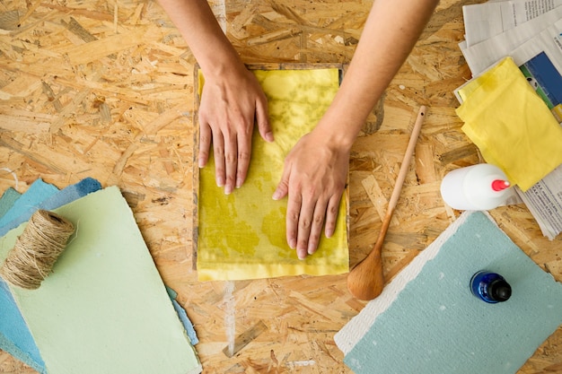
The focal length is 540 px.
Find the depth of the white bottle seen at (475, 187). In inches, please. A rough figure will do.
It's 28in away.
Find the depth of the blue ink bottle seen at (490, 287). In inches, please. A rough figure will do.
It's 29in away.
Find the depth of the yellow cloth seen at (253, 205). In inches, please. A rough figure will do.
It's 30in away.
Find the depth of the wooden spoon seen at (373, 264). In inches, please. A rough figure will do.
It's 30in away.
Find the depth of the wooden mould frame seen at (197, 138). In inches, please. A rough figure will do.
It's 30in away.
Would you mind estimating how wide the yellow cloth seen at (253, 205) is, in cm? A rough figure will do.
Approximately 21cm.
